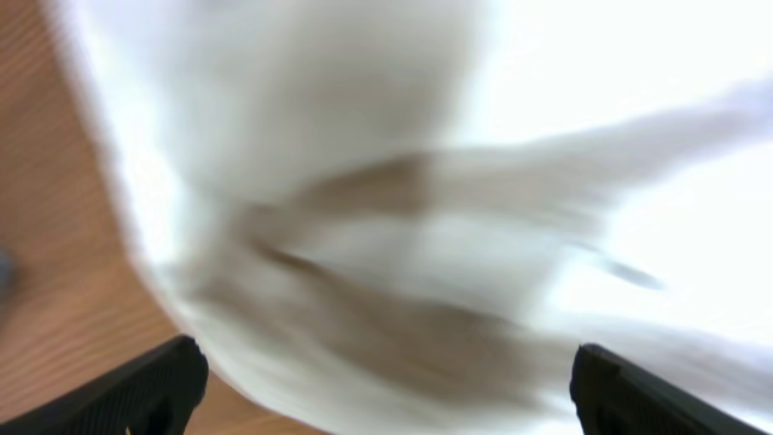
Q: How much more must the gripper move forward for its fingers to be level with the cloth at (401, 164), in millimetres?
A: 101
